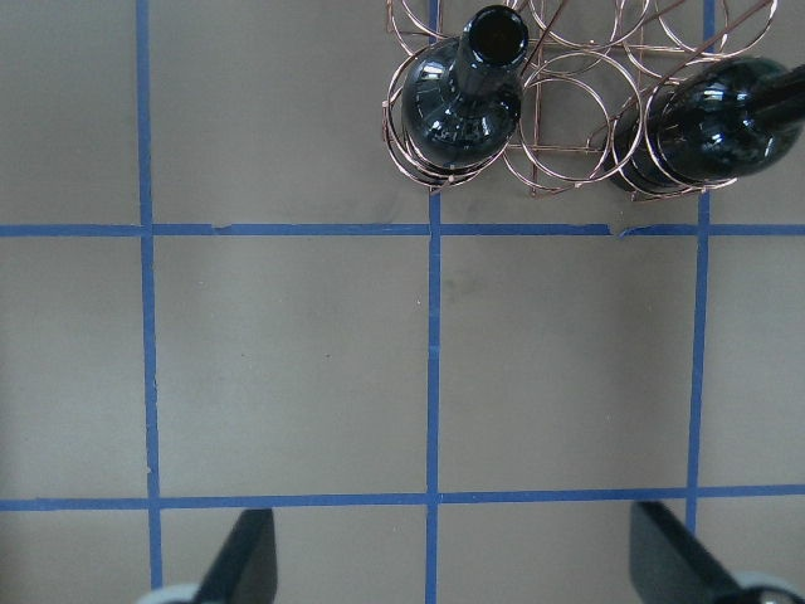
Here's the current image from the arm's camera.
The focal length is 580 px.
how far forward along the gripper's pointing direction is the bottle located at [462, 88] relative to the finger tips
Measure in mm. A rough figure will do.
143 mm.

Distance and direction, both horizontal and vertical, from the gripper's aim to the bottle located at [462, 88] (mm)? A rough figure will do.
16 mm right; 152 mm up.

